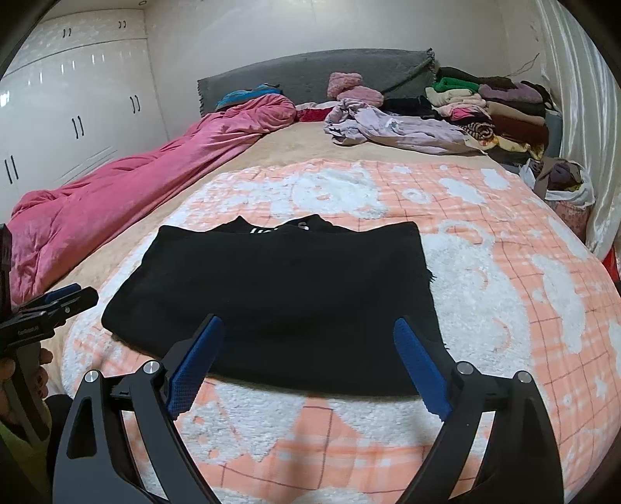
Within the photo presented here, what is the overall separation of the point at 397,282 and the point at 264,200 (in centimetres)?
34.3

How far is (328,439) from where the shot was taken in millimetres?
146

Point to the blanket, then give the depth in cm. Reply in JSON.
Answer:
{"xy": [505, 290], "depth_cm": 21.5}

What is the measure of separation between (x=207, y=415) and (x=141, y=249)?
1.301ft

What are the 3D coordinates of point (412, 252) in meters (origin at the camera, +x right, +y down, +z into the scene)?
(0.128, -0.003, 0.274)

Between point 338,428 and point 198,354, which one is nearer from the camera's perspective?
point 198,354

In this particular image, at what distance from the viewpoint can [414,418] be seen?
146 mm

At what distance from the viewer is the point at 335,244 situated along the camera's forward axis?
316 mm

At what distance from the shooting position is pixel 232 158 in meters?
0.922

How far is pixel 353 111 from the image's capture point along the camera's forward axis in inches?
37.26

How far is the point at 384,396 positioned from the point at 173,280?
29.4cm

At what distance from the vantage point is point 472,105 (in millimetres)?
1041

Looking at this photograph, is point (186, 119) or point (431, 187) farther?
point (186, 119)

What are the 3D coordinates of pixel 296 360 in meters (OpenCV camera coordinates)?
(-0.011, 0.095, 0.199)

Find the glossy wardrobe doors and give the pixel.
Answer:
(78, 116)

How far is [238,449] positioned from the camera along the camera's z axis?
0.142 metres

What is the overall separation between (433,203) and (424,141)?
1.423 ft

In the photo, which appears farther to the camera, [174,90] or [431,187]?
[174,90]

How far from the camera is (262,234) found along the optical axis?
14.00 inches
